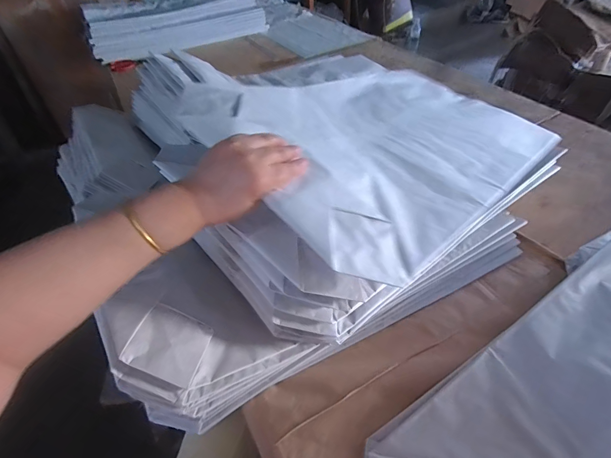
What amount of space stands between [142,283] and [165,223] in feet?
0.466

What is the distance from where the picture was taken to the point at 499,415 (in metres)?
0.421

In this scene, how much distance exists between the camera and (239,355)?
16.62 inches

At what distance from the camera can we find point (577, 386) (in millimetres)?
420

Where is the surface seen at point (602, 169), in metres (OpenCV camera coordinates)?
(0.656, -0.131, 0.766)

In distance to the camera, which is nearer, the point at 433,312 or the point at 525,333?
the point at 525,333

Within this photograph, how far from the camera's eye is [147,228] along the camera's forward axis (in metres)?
0.306

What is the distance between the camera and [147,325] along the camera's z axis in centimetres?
38.2

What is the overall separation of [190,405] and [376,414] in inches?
8.92

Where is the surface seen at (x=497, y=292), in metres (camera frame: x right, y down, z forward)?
(0.307, 0.101, 0.553)

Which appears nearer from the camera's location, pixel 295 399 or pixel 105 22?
pixel 295 399

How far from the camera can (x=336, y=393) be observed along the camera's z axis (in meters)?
0.458

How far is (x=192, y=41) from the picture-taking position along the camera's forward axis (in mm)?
1448

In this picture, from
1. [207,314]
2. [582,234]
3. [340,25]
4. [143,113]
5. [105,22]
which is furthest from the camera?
[340,25]

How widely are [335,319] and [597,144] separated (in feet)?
2.778

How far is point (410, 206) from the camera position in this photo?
43.1 centimetres

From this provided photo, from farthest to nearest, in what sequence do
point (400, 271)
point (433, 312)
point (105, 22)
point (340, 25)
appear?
1. point (340, 25)
2. point (105, 22)
3. point (433, 312)
4. point (400, 271)

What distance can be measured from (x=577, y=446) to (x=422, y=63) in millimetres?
1190

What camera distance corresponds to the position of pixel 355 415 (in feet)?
1.440

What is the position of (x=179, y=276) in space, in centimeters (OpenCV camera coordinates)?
(-16.2, 6.2, 44.7)

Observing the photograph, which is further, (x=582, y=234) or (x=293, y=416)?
(x=582, y=234)

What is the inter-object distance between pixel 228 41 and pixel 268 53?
21.9 cm

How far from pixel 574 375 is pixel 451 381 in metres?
0.144
